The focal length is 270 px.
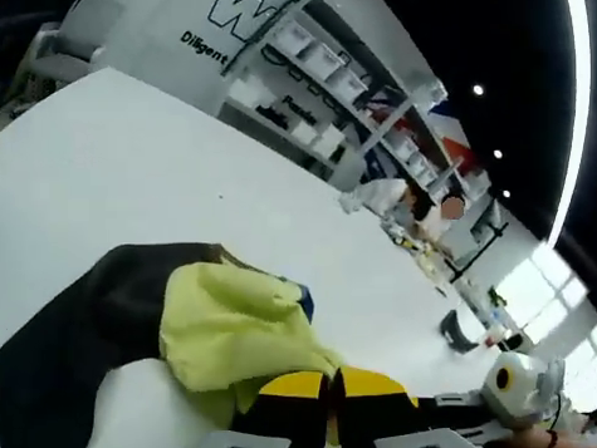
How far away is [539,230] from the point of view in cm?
398.6

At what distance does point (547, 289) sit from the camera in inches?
142.29

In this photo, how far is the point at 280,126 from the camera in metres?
2.283

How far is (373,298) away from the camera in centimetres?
63.7

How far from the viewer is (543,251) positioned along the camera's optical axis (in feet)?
12.703

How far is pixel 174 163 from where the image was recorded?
0.501 m

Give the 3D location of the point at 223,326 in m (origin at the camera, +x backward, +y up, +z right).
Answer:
(-0.237, -0.096, -0.075)

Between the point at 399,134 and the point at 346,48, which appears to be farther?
the point at 399,134

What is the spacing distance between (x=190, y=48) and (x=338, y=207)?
2.108 meters

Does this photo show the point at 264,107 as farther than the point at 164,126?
Yes

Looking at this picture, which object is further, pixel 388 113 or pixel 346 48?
pixel 388 113

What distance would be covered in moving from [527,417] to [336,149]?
2847 millimetres

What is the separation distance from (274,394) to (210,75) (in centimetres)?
116.5

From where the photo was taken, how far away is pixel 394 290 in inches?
30.55

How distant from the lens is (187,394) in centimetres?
19.4

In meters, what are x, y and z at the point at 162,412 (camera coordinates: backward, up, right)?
(-0.164, -0.153, -0.124)

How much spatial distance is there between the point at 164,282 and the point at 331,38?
113.90 inches
